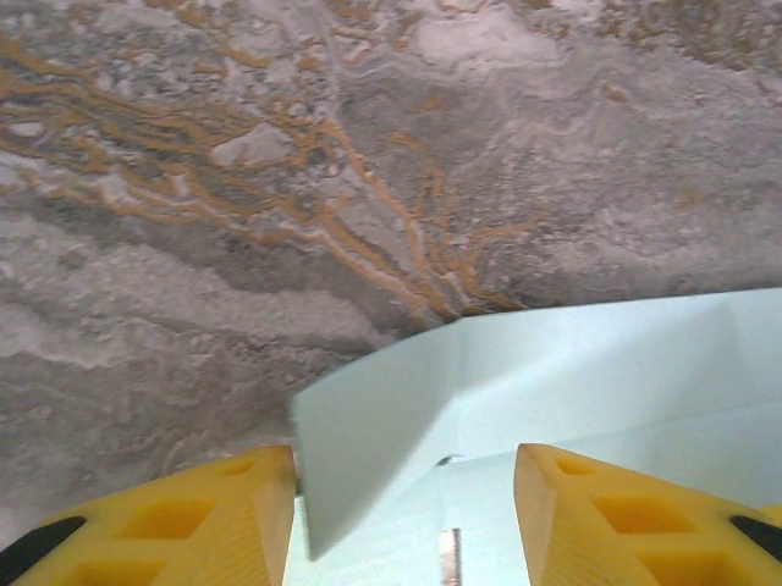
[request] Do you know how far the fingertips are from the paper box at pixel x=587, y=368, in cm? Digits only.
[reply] 6.4
